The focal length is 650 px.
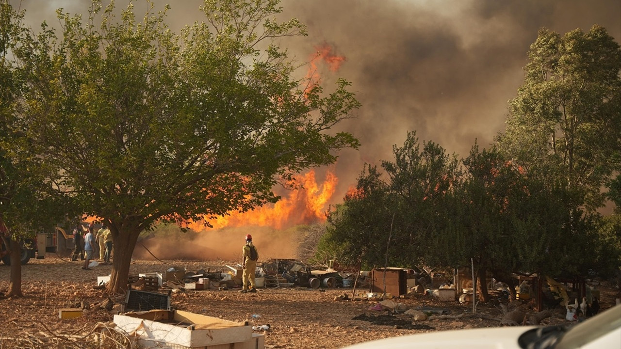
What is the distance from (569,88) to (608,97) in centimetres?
285

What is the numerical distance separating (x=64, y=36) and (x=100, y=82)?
59.0 inches

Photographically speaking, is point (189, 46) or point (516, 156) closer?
point (189, 46)

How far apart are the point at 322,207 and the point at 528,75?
61.7 ft

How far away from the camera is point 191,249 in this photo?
141 ft

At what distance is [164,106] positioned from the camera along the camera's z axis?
653 inches

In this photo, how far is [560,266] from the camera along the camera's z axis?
53.3 feet

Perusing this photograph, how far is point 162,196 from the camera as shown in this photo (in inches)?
631

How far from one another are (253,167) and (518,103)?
2380 centimetres

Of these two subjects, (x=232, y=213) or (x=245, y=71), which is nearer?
(x=245, y=71)

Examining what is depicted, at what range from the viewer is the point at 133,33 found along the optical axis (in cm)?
1706

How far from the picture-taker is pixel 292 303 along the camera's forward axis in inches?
723

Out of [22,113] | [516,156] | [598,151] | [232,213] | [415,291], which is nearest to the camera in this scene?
[22,113]

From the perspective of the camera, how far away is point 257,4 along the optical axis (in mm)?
18266

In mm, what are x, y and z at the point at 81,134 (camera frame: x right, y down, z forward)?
(-5482, -946, 15453)

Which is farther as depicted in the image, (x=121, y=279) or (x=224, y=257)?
(x=224, y=257)

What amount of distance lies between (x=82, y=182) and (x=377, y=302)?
28.7 ft

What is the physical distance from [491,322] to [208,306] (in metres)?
7.11

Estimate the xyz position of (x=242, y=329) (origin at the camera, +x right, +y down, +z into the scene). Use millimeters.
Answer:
(-901, 2055, 8539)

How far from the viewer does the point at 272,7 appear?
1842cm

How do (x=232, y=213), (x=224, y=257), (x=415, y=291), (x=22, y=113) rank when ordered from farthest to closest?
(x=232, y=213) → (x=224, y=257) → (x=415, y=291) → (x=22, y=113)

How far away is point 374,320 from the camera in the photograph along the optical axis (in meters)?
14.9

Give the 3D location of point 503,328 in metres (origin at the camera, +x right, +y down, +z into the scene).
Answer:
(0.90, 0.72, 3.02)
